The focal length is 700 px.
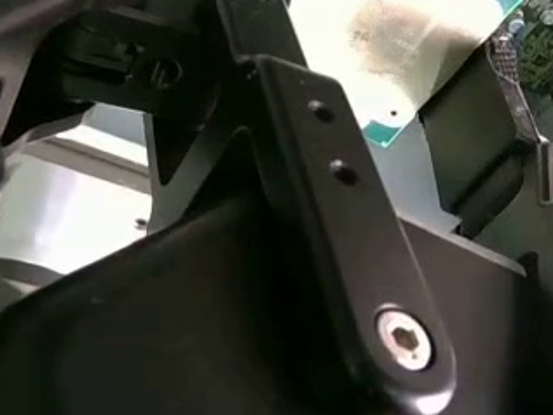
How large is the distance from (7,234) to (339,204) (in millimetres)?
357

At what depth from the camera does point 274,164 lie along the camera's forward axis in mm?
85

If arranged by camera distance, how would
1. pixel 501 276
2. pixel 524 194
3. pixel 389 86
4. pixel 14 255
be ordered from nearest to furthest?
pixel 501 276 < pixel 524 194 < pixel 389 86 < pixel 14 255

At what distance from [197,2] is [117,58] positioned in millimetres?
19

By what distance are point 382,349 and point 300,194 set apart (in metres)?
0.02

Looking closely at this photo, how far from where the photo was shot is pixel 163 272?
72 mm

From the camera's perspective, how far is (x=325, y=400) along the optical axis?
67mm

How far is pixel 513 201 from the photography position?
12.6cm

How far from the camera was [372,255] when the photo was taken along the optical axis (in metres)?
0.07

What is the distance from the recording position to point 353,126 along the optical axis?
93 mm

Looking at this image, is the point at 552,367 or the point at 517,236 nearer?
the point at 552,367

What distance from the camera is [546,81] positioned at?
357mm

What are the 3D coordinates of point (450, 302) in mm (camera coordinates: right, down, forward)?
(23, 12, 89)

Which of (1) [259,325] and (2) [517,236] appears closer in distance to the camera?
(1) [259,325]

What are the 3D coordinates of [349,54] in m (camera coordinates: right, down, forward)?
(0.016, -0.034, 0.151)

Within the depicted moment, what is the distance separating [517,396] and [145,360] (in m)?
0.04

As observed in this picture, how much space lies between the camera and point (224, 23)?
0.10 m
